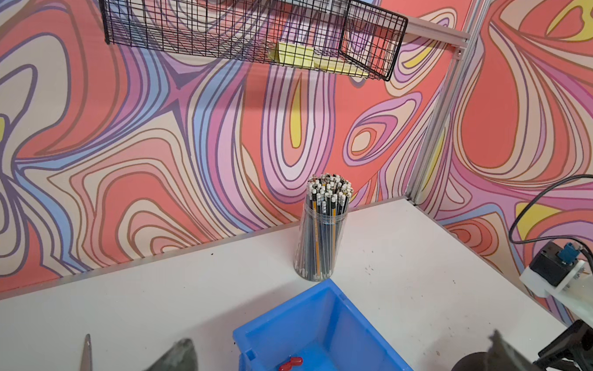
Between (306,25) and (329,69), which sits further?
(306,25)

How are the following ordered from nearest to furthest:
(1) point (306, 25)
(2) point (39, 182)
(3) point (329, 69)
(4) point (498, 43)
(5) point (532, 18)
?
1. (3) point (329, 69)
2. (2) point (39, 182)
3. (1) point (306, 25)
4. (5) point (532, 18)
5. (4) point (498, 43)

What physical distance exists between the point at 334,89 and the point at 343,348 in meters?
0.477

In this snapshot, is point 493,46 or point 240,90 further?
point 493,46

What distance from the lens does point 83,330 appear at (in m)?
0.467

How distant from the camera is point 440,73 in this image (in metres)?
0.763

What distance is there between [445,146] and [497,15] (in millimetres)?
329

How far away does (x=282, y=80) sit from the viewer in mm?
580

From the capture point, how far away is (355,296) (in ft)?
1.814

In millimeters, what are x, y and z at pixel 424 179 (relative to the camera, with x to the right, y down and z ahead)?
(420, -18, 901)

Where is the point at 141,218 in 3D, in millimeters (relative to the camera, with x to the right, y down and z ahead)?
(-275, 57, 576)

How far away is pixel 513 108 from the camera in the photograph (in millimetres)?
646

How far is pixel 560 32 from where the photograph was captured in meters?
0.552

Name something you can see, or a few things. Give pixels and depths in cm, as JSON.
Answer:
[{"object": "bin", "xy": [243, 341], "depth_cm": 34.8}]

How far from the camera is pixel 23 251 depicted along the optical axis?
1.684ft

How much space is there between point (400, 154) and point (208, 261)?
58.2cm

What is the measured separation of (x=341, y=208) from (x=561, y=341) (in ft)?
1.079

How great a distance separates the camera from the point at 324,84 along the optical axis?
62.5 centimetres
